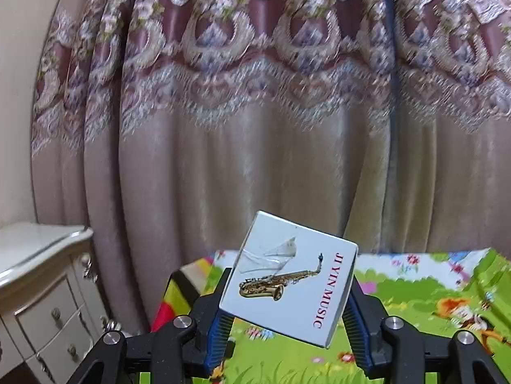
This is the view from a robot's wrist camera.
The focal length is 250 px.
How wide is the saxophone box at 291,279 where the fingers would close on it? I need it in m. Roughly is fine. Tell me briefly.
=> About 0.04 meters.
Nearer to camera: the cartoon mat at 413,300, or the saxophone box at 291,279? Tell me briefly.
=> The saxophone box is in front.
